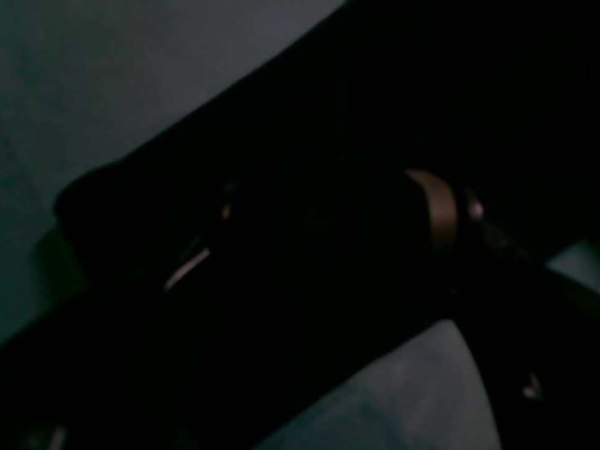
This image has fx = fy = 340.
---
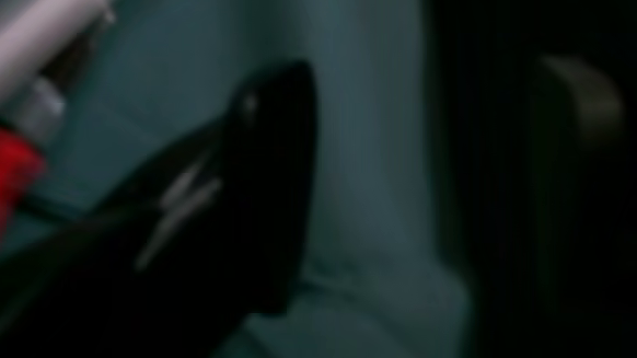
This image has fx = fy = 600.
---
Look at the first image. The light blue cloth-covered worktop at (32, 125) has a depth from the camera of 7.2 inches.
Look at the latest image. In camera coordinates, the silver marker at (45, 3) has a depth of 8.8 inches.
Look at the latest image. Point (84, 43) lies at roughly 9.1 inches from the camera.
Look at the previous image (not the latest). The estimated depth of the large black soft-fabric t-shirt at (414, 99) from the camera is 6.4 inches.
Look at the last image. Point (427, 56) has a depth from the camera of 9.8 inches.
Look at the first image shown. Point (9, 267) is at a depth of 7.2 inches.
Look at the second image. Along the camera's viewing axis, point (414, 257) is 9.1 inches out.
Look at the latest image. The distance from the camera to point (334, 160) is 9.3 inches.
